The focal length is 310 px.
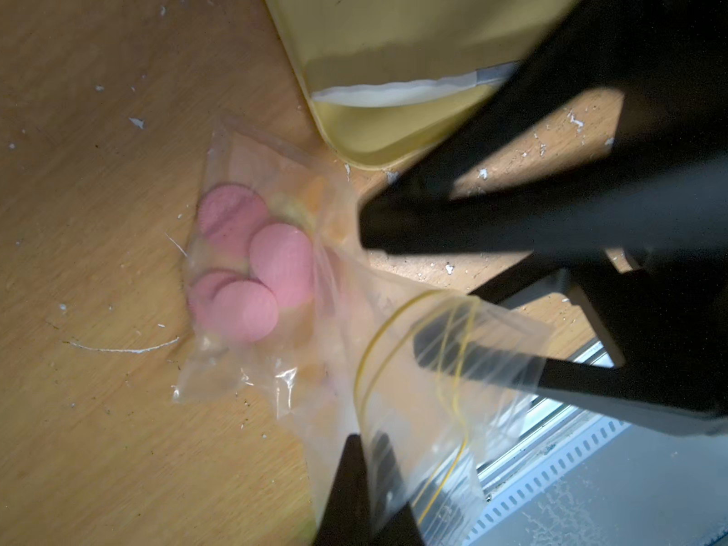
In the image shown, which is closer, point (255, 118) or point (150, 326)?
point (255, 118)

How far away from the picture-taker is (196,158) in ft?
0.590

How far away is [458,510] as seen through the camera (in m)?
0.093

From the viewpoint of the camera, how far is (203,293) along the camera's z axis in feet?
0.670

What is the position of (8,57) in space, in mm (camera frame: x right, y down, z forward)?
(-175, -99, 149)

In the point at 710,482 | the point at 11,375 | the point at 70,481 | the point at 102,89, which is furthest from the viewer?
the point at 710,482

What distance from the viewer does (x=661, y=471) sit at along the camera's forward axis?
0.393m

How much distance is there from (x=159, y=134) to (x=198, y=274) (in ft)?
0.261

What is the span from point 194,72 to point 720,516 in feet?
2.722

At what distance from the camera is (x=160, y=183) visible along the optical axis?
18.0 centimetres

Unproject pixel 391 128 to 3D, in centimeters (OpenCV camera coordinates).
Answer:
(1.8, -8.6, 19.6)

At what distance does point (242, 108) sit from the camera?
177 millimetres

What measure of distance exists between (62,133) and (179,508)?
0.272 metres

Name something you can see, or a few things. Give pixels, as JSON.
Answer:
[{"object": "zip bag", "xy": [341, 303]}]

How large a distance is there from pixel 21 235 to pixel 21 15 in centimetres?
10.4

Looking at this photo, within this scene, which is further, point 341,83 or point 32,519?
point 32,519

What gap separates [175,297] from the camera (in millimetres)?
201

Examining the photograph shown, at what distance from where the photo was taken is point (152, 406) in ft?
0.728
